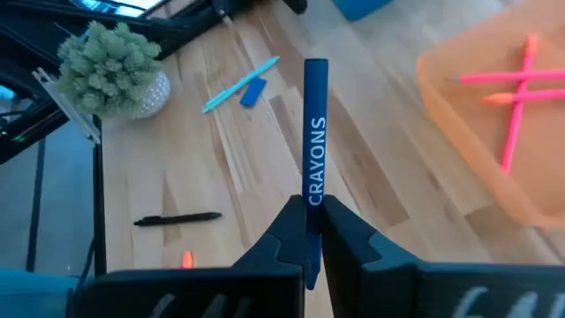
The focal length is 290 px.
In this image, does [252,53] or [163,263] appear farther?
[252,53]

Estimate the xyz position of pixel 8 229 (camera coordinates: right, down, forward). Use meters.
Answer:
(-1.879, 0.462, 1.901)

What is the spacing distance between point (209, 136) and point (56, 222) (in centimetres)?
192.5

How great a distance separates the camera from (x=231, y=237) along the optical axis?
36.0 centimetres

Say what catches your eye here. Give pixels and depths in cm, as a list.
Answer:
- dark blue crayon (315, 132): 9.3 cm

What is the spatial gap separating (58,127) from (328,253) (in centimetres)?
72.1

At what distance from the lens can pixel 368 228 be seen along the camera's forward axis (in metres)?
0.078

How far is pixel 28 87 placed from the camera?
52.4 cm

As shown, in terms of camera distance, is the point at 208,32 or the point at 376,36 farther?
the point at 208,32

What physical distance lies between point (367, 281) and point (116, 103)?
463 mm

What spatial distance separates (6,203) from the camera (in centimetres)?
202.0

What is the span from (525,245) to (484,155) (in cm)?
9.3

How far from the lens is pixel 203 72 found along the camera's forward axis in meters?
0.497

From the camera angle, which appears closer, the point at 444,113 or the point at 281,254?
the point at 281,254

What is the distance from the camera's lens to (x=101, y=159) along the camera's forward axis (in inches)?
20.00

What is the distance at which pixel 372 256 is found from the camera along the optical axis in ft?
0.208

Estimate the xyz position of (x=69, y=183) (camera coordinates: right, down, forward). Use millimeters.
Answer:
(-1444, 152, 1862)

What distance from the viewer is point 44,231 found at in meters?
1.764
